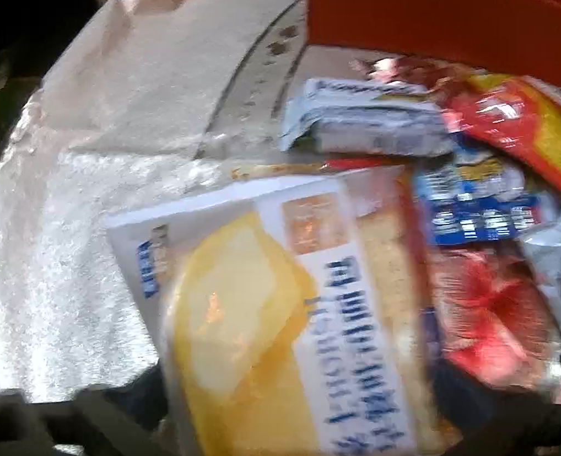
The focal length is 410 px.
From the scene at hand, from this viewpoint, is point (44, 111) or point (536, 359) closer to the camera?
point (536, 359)

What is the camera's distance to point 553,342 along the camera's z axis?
5.95 inches

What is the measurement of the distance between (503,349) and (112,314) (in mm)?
168

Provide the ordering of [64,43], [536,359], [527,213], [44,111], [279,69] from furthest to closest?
[64,43] → [279,69] → [44,111] → [527,213] → [536,359]

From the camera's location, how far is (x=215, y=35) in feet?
0.851

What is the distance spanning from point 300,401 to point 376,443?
1.06 inches

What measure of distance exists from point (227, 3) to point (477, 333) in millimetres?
286

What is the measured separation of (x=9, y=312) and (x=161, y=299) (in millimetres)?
97

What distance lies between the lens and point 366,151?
0.565 ft

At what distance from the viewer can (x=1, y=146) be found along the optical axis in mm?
185

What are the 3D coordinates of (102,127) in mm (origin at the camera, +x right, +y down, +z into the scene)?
(-99, -58, 209)

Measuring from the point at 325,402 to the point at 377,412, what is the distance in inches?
0.64

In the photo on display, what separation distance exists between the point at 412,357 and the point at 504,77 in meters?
0.180

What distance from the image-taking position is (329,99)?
0.179 meters

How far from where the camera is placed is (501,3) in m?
0.207

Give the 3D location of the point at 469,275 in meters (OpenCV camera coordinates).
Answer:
(0.083, 0.020, 0.167)

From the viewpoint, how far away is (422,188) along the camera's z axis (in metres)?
0.176

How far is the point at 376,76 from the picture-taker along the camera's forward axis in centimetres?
23.5

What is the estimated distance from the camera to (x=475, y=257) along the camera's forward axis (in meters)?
0.171

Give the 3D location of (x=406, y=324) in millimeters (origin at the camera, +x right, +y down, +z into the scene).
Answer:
(39, 30, 121)

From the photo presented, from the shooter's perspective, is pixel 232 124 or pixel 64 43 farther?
pixel 64 43

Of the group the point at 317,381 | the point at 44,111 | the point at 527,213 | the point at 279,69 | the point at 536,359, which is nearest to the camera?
the point at 317,381

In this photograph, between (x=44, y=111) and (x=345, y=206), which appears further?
(x=44, y=111)
